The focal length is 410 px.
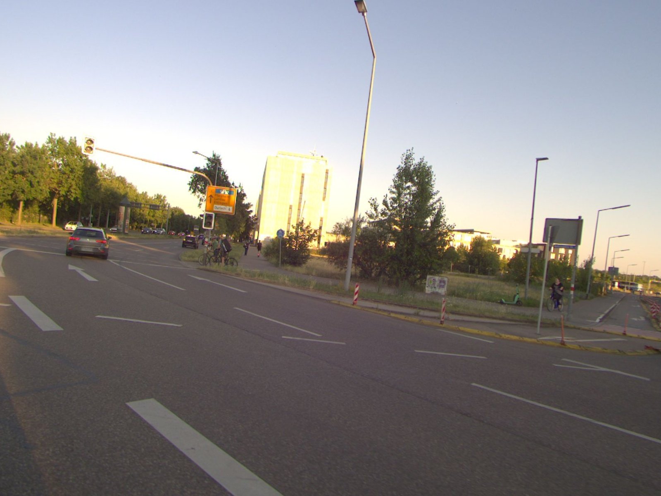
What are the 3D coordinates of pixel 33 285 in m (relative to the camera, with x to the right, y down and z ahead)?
(-6.88, 0.84, 9.23)

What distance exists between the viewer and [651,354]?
11.1 meters

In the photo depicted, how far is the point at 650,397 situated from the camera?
6531 mm

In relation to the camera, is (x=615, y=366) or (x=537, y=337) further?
(x=537, y=337)

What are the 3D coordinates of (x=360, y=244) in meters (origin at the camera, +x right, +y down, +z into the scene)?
(1.94, -0.23, 26.19)

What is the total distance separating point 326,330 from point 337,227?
18257 millimetres

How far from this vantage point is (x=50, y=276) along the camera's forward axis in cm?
1123

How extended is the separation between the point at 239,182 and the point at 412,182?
95.8ft

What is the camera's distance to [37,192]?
54.3 meters

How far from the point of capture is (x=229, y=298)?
37.7 ft

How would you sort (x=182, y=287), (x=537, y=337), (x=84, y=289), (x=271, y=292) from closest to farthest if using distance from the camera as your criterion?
1. (x=84, y=289)
2. (x=537, y=337)
3. (x=182, y=287)
4. (x=271, y=292)

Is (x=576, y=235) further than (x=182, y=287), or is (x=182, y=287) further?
(x=576, y=235)

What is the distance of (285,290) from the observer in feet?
51.1

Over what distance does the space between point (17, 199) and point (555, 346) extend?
69281mm

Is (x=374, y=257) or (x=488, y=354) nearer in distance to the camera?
(x=488, y=354)

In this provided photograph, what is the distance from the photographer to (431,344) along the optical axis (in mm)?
8484

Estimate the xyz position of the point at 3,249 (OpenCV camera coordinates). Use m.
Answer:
(-14.55, 0.05, 17.78)

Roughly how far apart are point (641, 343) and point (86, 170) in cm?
7039

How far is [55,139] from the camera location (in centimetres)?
6141

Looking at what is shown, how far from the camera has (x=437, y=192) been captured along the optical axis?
75.3ft

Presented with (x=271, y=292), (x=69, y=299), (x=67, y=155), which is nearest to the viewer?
(x=69, y=299)

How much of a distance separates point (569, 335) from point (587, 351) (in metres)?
3.05

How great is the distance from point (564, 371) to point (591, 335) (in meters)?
7.84
